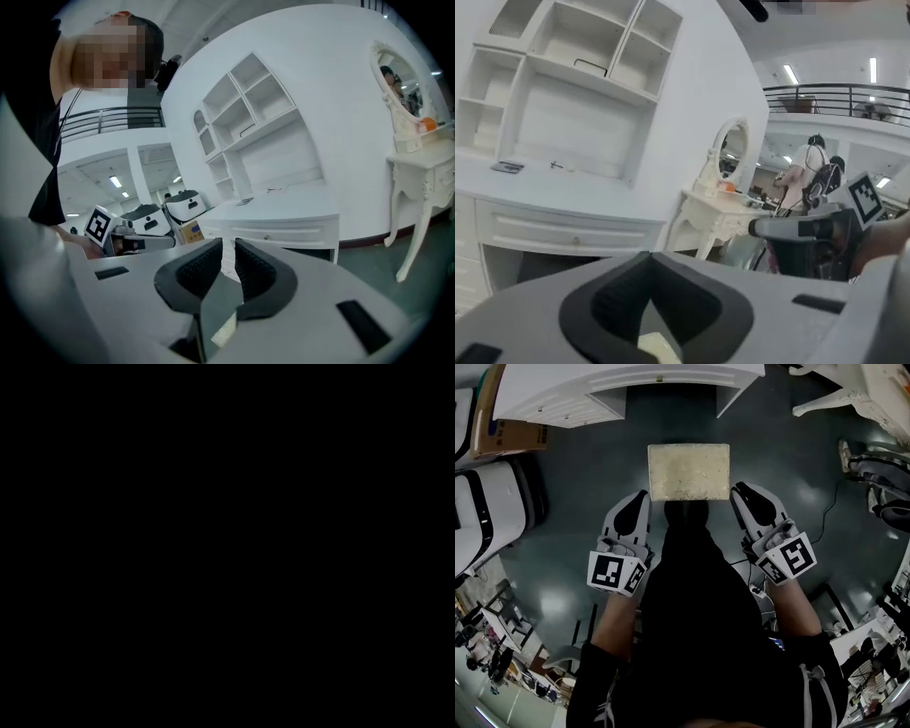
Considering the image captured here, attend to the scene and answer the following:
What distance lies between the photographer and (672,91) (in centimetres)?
112.0

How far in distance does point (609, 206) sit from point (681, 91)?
107.2 centimetres

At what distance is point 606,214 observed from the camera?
44.1cm

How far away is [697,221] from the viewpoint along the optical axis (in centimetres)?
125.8

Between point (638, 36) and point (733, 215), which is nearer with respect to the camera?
point (638, 36)

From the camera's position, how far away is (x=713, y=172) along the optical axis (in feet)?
5.178

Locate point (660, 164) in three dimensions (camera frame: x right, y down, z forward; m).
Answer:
(-0.171, -0.141, 1.229)

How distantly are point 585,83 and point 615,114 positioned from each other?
272mm

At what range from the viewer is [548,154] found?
2.320 feet

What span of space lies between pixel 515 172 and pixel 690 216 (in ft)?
3.974

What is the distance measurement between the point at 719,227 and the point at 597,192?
0.878 metres

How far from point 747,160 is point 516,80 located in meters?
2.230

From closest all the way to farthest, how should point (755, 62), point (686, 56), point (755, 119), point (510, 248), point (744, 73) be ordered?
1. point (510, 248)
2. point (686, 56)
3. point (744, 73)
4. point (755, 119)
5. point (755, 62)

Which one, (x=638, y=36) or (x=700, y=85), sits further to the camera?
(x=700, y=85)

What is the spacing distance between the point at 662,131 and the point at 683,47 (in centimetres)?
73.0

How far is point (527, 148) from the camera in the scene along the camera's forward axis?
0.625 metres

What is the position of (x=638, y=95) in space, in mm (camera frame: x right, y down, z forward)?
(-221, -460, 754)

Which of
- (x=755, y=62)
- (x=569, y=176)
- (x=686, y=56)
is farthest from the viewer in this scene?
(x=755, y=62)

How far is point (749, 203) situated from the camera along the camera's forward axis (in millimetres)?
1627

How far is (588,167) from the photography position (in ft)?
2.857

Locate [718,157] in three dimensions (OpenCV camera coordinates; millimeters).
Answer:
(351, -234, 1555)

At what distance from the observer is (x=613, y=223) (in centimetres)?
46.1

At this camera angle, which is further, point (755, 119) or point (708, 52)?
point (755, 119)
